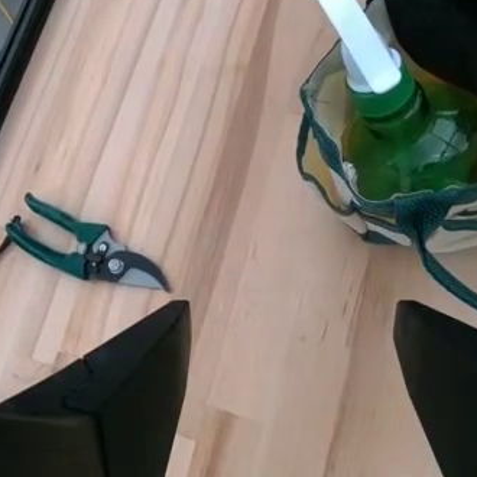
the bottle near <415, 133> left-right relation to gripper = right
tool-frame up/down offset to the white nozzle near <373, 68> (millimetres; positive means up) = 58
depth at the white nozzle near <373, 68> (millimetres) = 201
